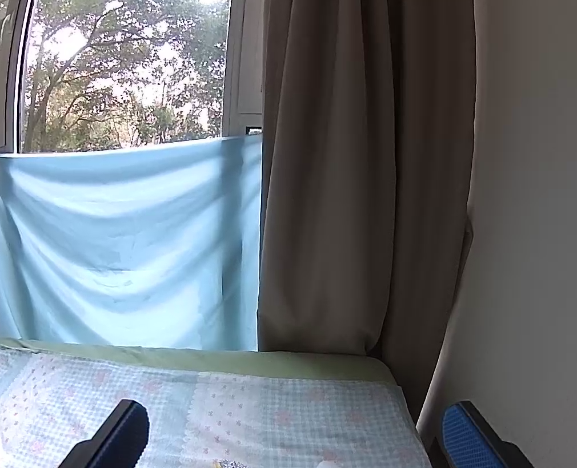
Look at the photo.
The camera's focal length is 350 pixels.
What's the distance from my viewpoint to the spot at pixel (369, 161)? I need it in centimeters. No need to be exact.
Looks like 85 centimeters.

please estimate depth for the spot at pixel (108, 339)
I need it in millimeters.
It's 1209 millimeters away.

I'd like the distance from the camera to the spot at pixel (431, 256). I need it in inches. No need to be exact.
35 inches or so.

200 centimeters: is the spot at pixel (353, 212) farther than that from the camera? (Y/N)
N

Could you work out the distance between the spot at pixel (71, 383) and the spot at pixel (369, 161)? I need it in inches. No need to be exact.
Straight line: 39 inches.

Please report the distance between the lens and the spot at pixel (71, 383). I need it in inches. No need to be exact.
Maybe 31 inches.

